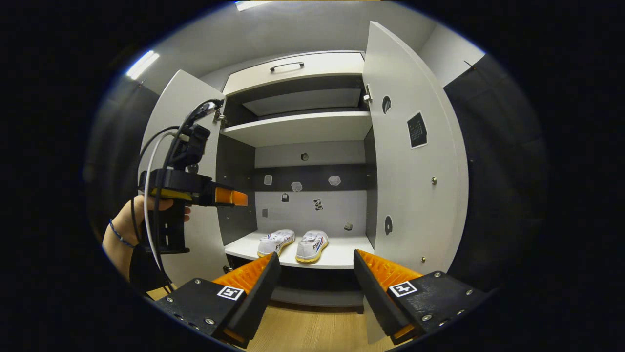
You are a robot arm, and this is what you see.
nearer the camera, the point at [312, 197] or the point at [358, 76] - the point at [358, 76]
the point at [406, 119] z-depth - 6.7 inches
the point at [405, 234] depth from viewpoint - 7.2 inches
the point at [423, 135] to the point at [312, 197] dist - 22.2 inches
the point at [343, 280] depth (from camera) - 18.6 inches
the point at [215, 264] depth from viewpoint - 14.0 inches
